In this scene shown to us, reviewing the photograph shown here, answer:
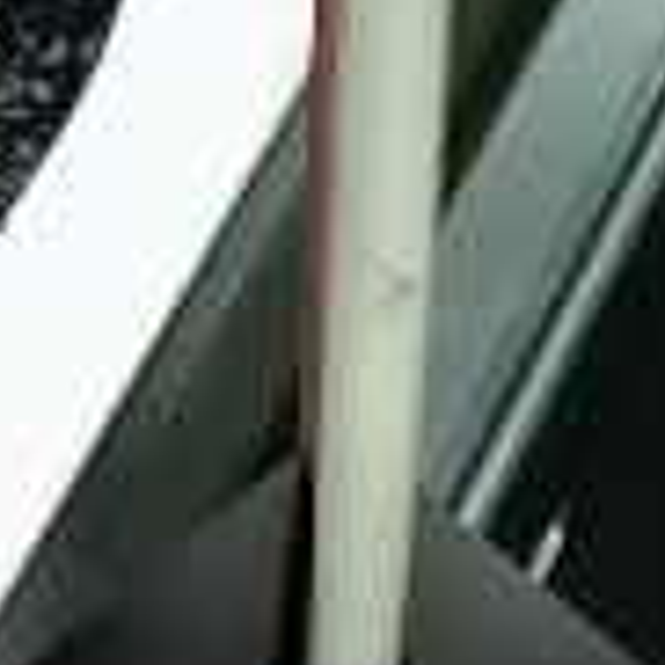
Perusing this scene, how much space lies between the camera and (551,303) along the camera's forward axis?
15.27 inches

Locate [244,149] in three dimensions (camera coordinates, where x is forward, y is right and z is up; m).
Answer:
(0.374, -0.019, 0.039)

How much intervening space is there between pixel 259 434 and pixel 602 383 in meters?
0.074

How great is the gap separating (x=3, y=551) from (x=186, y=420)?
0.046 m

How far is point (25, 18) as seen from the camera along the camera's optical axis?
0.357 metres

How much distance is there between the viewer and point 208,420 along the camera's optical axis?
1.211ft

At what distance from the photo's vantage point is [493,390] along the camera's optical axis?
1.254 feet

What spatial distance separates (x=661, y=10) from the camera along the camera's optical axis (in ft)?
1.325

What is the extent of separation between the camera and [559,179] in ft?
1.286

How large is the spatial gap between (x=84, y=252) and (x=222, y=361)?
1.46 inches

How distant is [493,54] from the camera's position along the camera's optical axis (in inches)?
15.55

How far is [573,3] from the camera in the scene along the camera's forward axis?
0.400 metres

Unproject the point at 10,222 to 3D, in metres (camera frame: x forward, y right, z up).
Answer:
(0.361, -0.066, 0.023)

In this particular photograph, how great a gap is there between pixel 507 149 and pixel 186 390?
0.090 meters

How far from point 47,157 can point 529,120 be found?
10.8 cm

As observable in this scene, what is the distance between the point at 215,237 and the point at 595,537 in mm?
101

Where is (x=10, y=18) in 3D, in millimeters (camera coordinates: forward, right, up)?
(355, -66, 64)

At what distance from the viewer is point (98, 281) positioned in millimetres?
365
